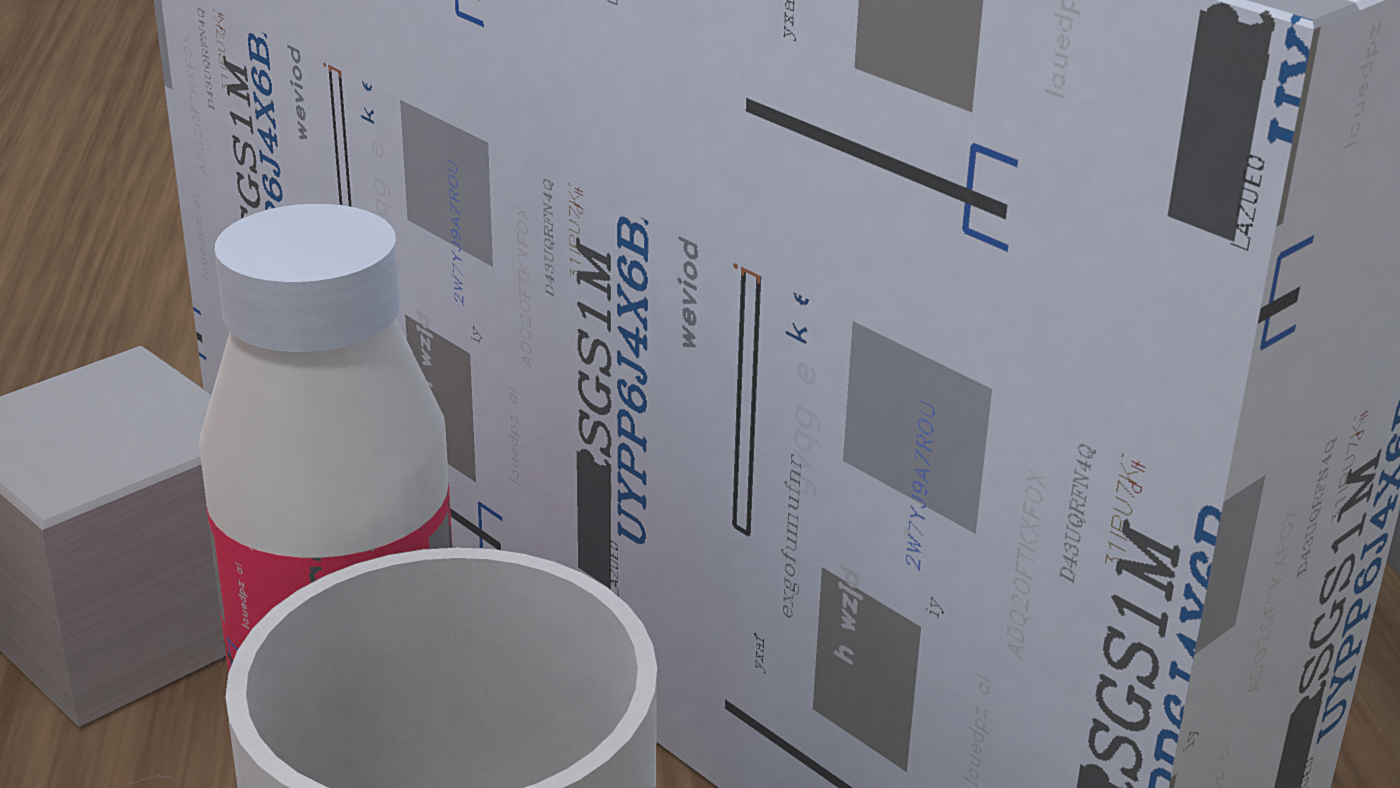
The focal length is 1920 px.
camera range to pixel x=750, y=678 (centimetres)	37
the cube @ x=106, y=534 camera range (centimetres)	39
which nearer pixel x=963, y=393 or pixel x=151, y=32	pixel x=963, y=393
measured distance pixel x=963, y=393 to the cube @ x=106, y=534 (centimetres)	19
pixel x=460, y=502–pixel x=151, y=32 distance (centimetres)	41
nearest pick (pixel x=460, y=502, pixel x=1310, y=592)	pixel x=1310, y=592
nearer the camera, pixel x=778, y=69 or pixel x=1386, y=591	pixel x=778, y=69
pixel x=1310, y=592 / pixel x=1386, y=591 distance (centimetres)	16
